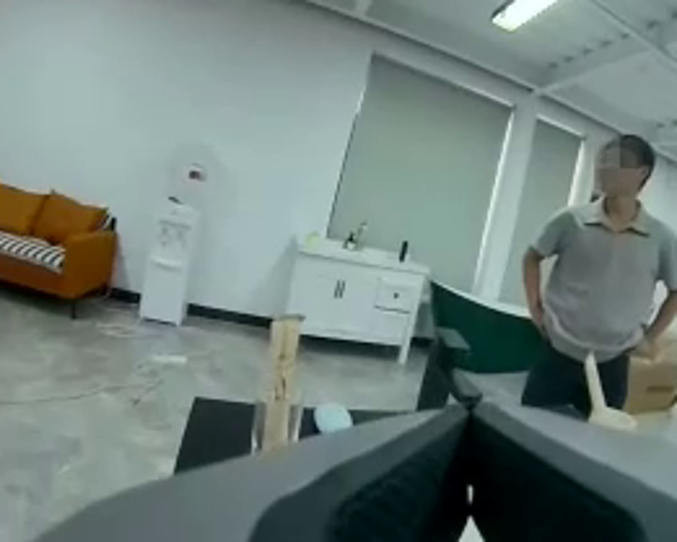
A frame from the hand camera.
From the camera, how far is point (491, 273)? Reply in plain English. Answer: It's 3.6 m away.
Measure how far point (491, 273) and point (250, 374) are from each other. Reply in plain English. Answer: It's about 2.4 m.
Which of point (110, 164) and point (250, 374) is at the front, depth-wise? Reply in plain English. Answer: Point (250, 374), I think.
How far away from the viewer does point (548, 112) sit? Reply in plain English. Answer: Estimated at 3.4 m.
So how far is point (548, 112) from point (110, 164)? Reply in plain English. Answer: It's about 4.0 m.
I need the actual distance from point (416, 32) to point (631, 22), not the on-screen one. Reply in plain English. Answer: My estimate is 1.7 m.
